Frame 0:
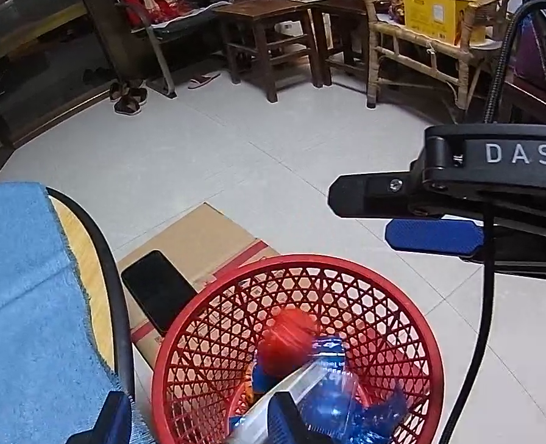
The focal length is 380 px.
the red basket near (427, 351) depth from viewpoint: 28.2 centimeters
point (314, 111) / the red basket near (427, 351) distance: 163.0 centimeters
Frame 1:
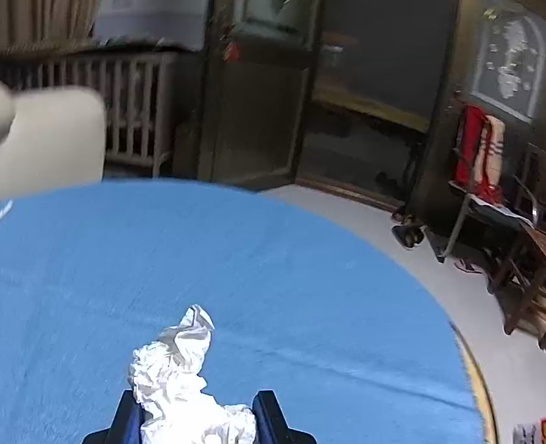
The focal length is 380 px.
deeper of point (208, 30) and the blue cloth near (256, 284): point (208, 30)
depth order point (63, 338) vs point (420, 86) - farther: point (420, 86)
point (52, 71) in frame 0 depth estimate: 227.3 centimeters
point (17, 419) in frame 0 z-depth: 21.0 centimeters
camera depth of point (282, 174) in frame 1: 266.7 centimeters
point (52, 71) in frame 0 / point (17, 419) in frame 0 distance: 280.2 centimeters
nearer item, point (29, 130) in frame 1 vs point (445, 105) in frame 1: point (29, 130) in frame 1
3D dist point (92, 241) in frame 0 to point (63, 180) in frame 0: 160.4 centimeters
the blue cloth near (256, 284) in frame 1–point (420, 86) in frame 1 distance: 253.9 centimeters
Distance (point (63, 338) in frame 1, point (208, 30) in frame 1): 172.8 centimeters
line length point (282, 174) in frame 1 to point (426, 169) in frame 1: 105.7 centimeters
